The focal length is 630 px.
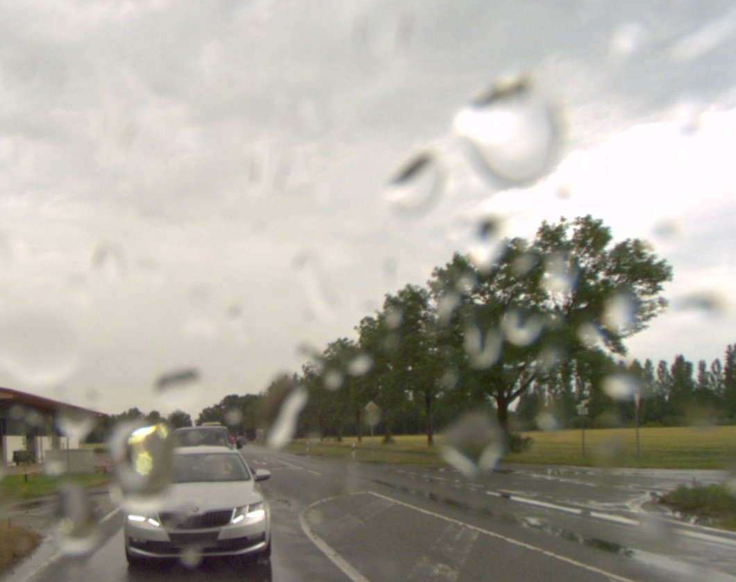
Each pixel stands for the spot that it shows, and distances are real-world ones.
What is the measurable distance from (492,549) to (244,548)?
3.65 m

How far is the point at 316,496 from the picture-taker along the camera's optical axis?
15.8m

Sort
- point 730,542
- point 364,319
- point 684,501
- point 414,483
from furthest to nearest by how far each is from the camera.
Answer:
point 364,319
point 414,483
point 684,501
point 730,542

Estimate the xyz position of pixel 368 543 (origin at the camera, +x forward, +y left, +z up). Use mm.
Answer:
(9080, -46, -3659)

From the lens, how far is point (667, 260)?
126 ft

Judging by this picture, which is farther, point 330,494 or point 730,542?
point 330,494

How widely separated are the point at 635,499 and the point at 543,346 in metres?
17.2

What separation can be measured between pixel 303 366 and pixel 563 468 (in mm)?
41024

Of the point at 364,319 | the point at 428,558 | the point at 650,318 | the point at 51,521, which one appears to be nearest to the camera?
the point at 428,558

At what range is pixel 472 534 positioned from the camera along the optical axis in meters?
10.0

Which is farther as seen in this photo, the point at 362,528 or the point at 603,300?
the point at 603,300

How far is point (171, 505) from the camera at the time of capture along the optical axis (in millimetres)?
6731

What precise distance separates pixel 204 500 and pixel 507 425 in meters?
33.9

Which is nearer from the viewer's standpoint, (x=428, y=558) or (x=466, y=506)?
(x=428, y=558)

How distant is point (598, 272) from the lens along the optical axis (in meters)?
38.7

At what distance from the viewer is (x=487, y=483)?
20337mm

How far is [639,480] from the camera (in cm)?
2121

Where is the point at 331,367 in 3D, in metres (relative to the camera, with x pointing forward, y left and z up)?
(68.26, 3.96, -7.90)

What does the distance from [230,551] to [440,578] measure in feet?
7.70

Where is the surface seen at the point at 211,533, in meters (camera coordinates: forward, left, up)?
(6.39, 1.65, -2.58)

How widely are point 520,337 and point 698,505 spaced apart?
801 inches

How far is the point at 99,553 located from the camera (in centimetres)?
809

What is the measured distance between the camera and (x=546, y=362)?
39.3m
